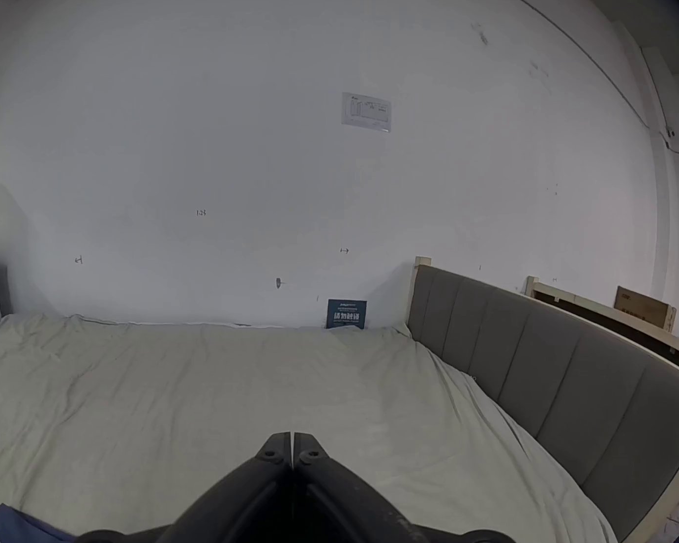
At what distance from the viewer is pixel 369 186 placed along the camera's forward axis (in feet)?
3.935

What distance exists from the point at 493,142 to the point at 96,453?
6.372 feet

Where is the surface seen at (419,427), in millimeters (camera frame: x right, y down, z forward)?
(186, 329, 530)

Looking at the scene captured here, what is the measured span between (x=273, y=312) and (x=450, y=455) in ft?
2.993

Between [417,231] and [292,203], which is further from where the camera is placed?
[417,231]

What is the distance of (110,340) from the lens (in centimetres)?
73.3

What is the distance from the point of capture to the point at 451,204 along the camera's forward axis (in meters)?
1.300

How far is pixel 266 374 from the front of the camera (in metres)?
0.703

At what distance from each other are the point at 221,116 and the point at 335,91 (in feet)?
1.652

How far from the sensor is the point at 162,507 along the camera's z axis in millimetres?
244

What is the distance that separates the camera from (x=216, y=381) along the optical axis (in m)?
0.626

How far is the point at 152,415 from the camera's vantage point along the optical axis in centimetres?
43.5

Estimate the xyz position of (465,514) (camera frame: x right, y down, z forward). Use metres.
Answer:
(0.227, 0.375, 0.307)

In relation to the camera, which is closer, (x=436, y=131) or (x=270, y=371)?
(x=270, y=371)

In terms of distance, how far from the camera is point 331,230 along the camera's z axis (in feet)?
3.901

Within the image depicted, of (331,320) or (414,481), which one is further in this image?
(331,320)

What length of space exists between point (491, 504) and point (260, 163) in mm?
1274

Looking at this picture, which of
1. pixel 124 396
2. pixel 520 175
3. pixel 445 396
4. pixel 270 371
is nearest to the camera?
pixel 124 396

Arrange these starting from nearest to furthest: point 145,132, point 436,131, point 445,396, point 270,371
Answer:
point 445,396, point 270,371, point 145,132, point 436,131

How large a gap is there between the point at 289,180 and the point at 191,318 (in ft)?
2.405

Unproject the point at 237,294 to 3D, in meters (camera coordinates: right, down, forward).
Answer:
(-0.433, 0.091, 1.129)

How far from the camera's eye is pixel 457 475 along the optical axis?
39.5 centimetres

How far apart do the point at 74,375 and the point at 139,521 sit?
52.1cm
